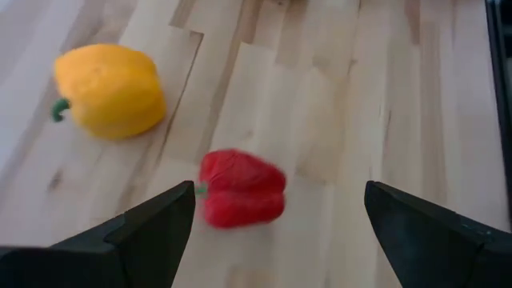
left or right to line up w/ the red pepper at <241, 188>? Left
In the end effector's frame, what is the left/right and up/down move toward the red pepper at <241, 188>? 23 mm left, then 40 mm down
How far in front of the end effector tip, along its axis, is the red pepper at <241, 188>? 75 mm
